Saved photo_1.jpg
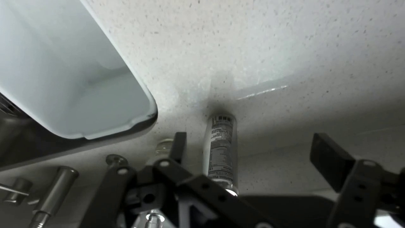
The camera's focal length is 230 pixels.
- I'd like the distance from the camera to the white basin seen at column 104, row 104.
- 587 millimetres
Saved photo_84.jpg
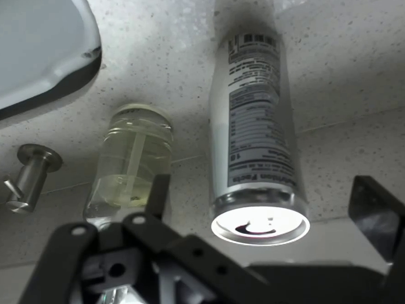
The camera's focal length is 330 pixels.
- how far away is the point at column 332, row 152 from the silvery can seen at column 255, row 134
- 161 millimetres
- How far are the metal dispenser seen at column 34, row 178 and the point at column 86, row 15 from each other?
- 206 millimetres
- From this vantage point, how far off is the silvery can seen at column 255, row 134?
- 198 millimetres
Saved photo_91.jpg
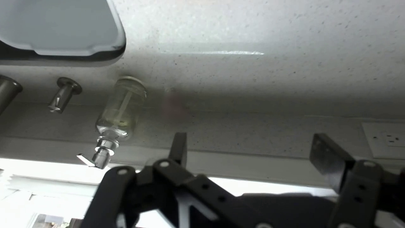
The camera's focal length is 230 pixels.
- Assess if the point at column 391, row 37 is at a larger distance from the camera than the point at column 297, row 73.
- no
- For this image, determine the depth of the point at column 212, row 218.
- 79 millimetres
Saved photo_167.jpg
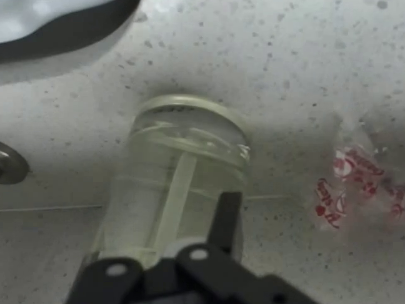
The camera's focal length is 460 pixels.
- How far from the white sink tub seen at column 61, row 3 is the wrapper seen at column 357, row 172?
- 177 millimetres
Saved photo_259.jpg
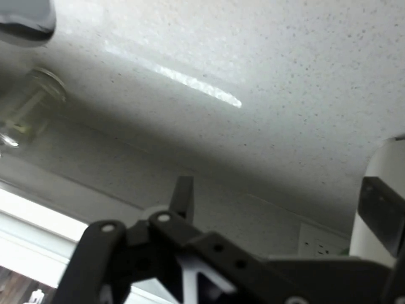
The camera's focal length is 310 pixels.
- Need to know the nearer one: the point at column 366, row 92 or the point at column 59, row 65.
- the point at column 366, row 92
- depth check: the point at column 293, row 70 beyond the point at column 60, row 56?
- no
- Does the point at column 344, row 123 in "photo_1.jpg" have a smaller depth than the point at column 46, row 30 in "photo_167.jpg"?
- no
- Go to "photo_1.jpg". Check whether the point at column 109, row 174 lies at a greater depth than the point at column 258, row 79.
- no
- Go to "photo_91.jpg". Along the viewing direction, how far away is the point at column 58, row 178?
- 541 millimetres
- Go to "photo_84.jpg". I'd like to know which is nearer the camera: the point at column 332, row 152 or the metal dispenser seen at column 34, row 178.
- the point at column 332, row 152
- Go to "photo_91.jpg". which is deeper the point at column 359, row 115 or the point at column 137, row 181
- the point at column 359, row 115
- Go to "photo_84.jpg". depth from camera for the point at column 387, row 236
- 131 millimetres
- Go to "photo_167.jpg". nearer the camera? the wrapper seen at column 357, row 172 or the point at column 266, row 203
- the wrapper seen at column 357, row 172
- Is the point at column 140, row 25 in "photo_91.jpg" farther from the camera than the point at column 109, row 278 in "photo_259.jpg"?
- yes
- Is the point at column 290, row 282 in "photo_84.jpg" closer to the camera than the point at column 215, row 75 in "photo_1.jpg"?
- yes
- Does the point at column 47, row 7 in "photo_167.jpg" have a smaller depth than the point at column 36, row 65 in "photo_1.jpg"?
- yes
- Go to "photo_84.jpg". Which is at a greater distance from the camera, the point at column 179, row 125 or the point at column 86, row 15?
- the point at column 179, row 125
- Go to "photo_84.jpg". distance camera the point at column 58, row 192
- 478 millimetres
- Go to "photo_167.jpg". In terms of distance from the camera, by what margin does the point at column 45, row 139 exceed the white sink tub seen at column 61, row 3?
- 51 millimetres
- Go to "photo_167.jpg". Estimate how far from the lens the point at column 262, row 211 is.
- 307 millimetres
